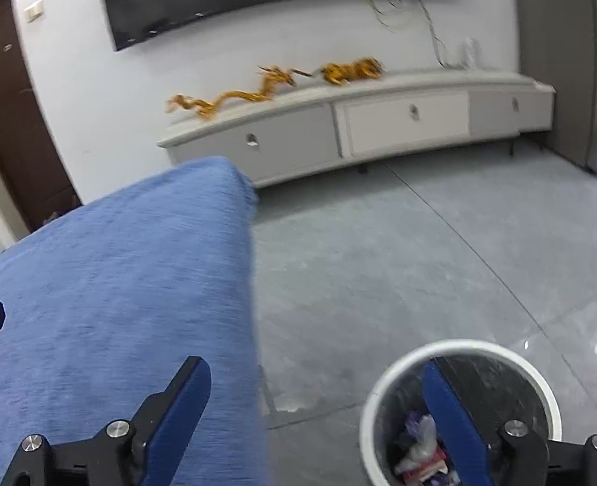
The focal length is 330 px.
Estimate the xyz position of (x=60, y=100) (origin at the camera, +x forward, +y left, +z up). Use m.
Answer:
(1.118, 1.089, 0.680)

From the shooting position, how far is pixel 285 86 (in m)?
1.254

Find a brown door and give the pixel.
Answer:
[11, 109]

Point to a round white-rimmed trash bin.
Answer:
(461, 350)

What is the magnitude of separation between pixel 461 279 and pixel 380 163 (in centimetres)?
80.9

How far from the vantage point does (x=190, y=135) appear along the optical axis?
1089mm

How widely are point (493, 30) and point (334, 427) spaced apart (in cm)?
191.3

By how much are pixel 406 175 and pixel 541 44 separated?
1.119m

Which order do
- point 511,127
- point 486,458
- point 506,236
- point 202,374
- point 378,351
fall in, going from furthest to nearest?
1. point 511,127
2. point 506,236
3. point 378,351
4. point 202,374
5. point 486,458

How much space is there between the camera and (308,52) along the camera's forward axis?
1262 millimetres

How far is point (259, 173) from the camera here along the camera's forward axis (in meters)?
1.231

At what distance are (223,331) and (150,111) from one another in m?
1.374

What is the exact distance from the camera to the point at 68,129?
120.6cm

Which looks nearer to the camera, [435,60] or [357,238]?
[357,238]

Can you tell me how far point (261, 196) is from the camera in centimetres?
142.8

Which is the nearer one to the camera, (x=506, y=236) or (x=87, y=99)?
(x=506, y=236)

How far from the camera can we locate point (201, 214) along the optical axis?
1.205 ft

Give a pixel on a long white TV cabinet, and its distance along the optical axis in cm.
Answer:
[376, 120], 119.8 cm

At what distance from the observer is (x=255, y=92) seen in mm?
1316

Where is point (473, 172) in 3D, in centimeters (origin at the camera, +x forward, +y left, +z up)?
(129.1, -76.2, 32.5)
